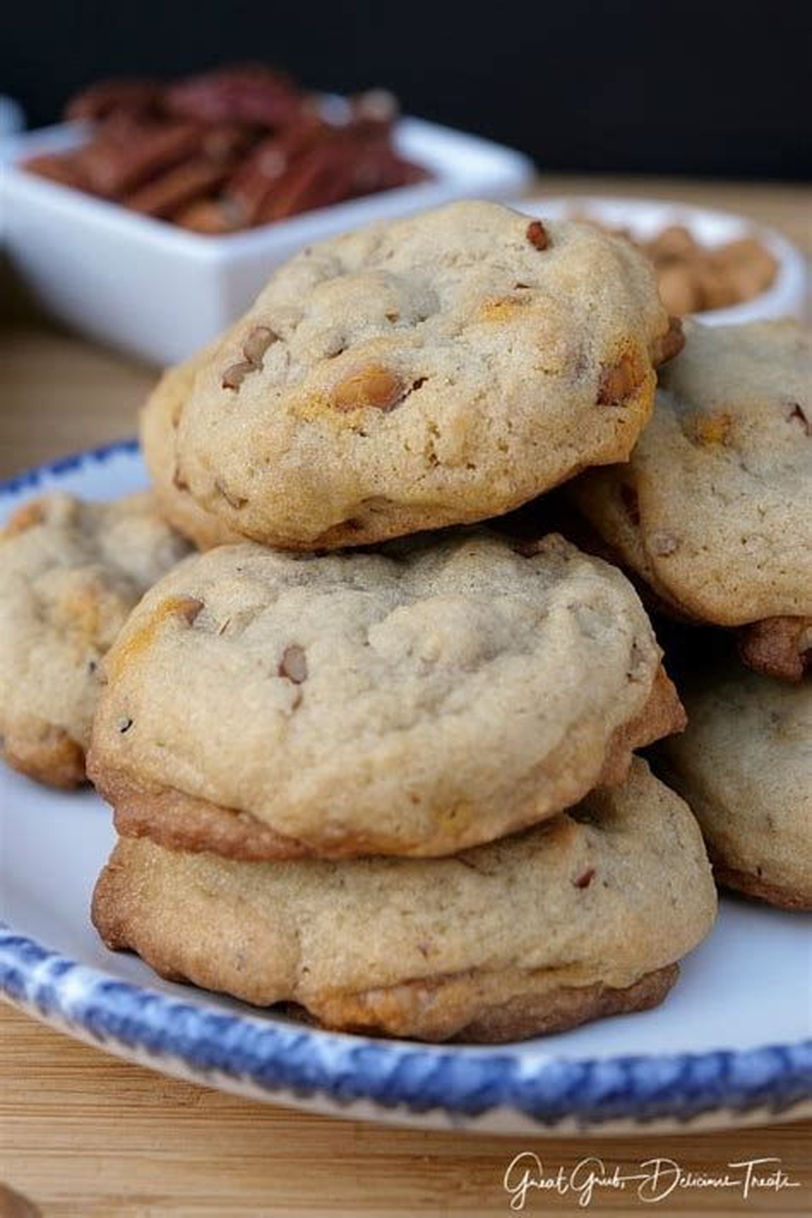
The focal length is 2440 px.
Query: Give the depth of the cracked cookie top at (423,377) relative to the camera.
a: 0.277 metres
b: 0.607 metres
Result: a
